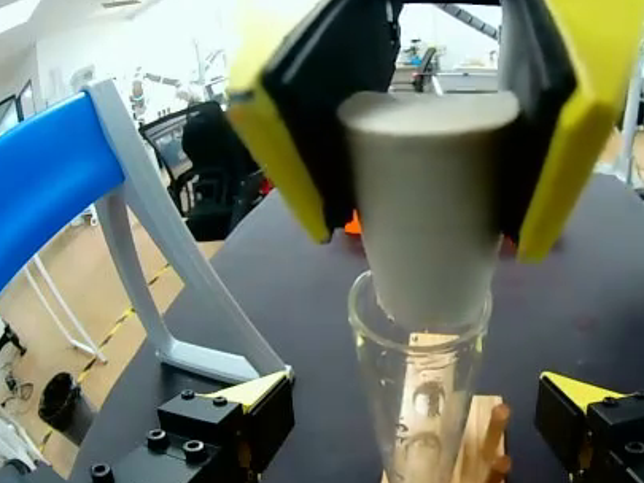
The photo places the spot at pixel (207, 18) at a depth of 3.2 metres.
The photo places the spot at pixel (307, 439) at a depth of 0.2 metres.
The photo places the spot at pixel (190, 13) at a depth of 3.1 metres.
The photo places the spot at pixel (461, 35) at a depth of 3.9 metres.
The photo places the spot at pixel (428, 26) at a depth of 4.0 metres.
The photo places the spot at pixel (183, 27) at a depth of 2.9 metres.
